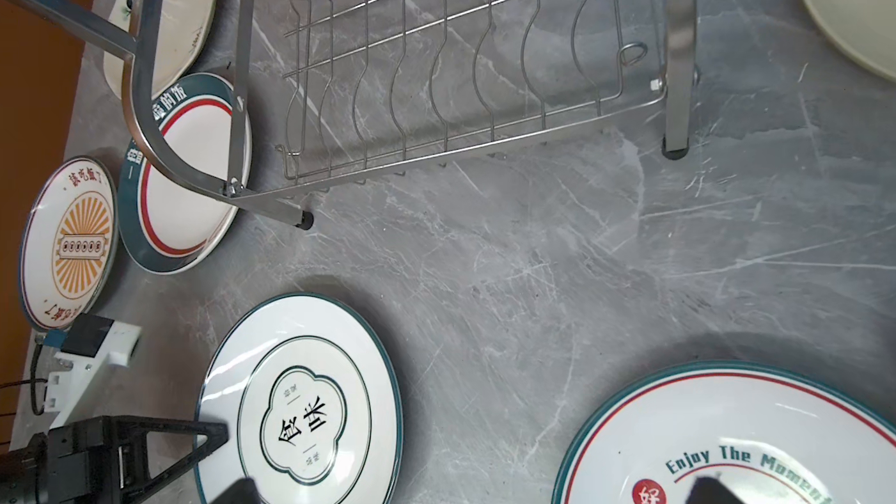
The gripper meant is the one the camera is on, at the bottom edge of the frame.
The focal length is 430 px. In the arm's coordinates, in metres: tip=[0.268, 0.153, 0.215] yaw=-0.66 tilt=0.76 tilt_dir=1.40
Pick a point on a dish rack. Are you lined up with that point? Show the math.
Dish rack: at (482, 16)
Spot straight below the gripper: (599, 393)
Error right in the image ≈ -0.076 m
Error up in the image ≈ 0.278 m
Image right, in the arm's axes = (cos(yaw), sin(yaw)) = (cos(-0.66), sin(-0.66)) = (0.790, -0.613)
Image up, in the arm's axes = (-sin(yaw), cos(yaw)) = (0.613, 0.790)
Move = error right · image right + error up · image up = -0.076 · (0.790, -0.613) + 0.278 · (0.613, 0.790) = (0.110, 0.266) m
New position = tip + move = (0.268, 0.153) + (0.110, 0.266) = (0.378, 0.419) m
Distance to move = √(0.110² + 0.266²) = 0.288 m
Lined up (within 0.02 m)? 0.288 ≥ 0.02, so no
